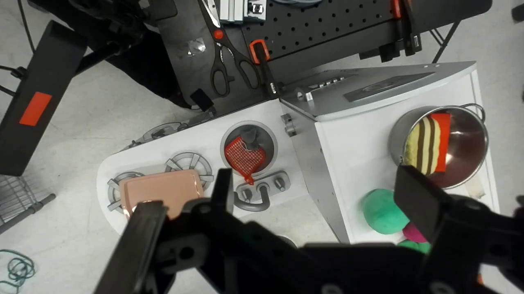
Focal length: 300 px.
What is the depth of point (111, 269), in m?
0.084
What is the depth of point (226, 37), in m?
0.547
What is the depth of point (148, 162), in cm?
84.8
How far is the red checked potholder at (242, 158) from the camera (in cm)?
86.8
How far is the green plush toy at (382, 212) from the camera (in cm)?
43.8
